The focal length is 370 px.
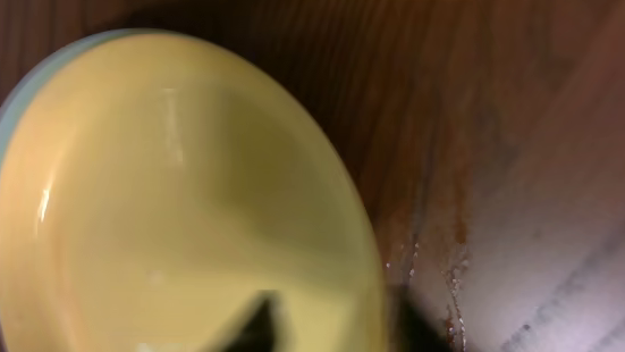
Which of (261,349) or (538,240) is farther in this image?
(538,240)

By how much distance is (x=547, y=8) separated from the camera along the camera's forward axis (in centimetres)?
12.8

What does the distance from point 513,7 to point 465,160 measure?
0.058 m

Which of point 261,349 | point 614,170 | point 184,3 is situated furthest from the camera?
point 184,3

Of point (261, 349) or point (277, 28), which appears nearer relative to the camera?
point (261, 349)

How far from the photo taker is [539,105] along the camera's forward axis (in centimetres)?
13.1

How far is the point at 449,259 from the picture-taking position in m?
0.145

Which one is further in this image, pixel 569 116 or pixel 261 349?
pixel 569 116

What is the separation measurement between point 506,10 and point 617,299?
11.3cm

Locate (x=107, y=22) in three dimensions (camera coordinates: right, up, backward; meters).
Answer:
(-0.097, 0.073, -0.178)

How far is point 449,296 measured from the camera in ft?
0.478

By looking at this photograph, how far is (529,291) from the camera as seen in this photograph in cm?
13.7

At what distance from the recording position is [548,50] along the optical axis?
5.09 inches

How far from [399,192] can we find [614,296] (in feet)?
0.284

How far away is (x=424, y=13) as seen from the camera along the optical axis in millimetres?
139

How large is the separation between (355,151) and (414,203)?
32mm

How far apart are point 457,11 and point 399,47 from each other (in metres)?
0.024

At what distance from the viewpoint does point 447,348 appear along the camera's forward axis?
0.207 ft

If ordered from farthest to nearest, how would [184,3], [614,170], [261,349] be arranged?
[184,3], [614,170], [261,349]

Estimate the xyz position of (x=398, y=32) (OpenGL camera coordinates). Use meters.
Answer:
(0.034, 0.056, -0.142)

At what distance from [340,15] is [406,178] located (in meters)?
0.070

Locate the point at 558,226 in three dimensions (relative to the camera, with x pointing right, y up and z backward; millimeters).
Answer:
(92, -19, -133)

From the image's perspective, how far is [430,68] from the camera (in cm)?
14.0
